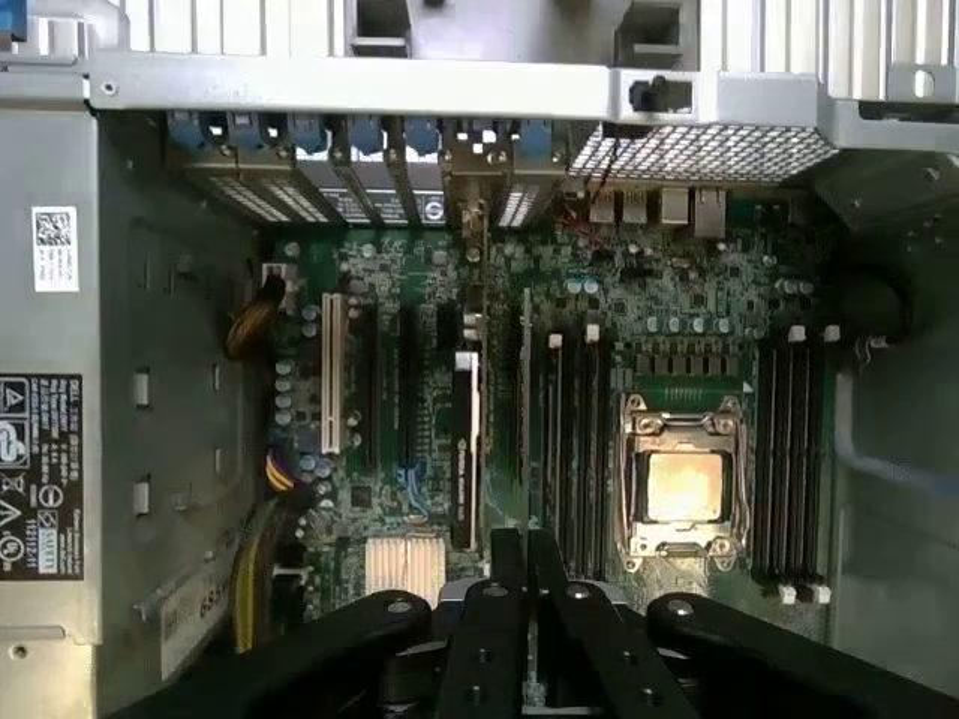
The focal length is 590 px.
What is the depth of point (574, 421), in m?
0.332
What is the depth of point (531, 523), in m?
0.336
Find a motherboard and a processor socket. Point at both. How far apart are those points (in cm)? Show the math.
Motherboard: pixel (567, 378), depth ≈ 33.1 cm
Processor socket: pixel (684, 508), depth ≈ 33.4 cm
Difference across the image ≈ 10.0 cm
Depth difference = 33.4 − 33.1 = 0.3 cm
Distance = √(difference across the image² + depth difference²) = √(10.0² + 0.3²) = 10.0 cm
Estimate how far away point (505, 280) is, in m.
0.333
